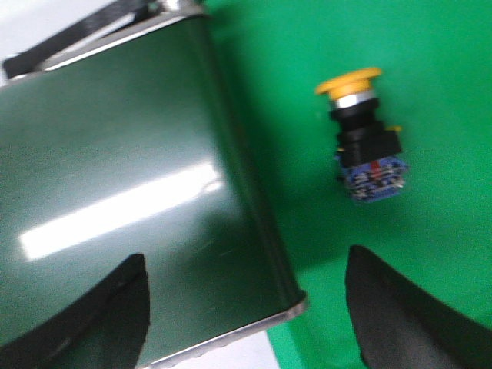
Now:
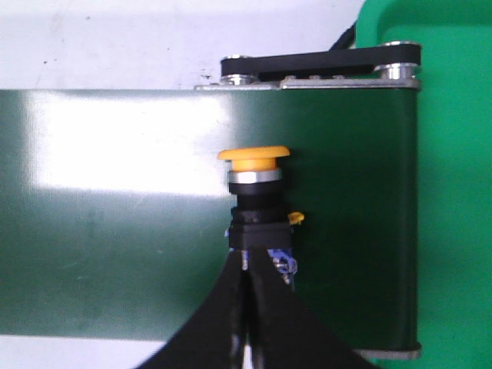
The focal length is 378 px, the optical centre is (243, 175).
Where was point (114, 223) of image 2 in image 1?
out of view
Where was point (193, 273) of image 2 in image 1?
[25, 318]
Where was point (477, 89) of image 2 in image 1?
out of view
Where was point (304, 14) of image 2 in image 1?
out of view
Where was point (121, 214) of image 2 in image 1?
out of view
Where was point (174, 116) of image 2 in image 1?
out of view
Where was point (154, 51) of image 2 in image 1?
out of view
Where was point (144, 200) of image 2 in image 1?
out of view
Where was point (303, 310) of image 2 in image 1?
on the gripper
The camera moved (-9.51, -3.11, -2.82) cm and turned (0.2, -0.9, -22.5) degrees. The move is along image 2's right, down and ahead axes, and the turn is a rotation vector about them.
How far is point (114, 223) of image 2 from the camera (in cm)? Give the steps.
Match in image 1: out of view, so can't triangulate
Depth ≈ 21.9 cm
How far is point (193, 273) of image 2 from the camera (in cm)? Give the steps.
Match in image 1: (25, 318)
Lens distortion: small
Corrected for the turn = (25, 318) rotated by (-0.2, 0.9, 22.5) degrees = (-5, 226)
Shift in x = -5 − 193 = -198 px
Pixels from centre = -5 − 243 = -248 px
Depth = (focal length × move right − pixels from centre × move ahead) ÷ shift = (378 × (-9.51) − (-248) × (-2.82)) ÷ (-198) = (-3594.78 − 699.36) ÷ (-198) = -4294.14 ÷ (-198) = 21.7 cm
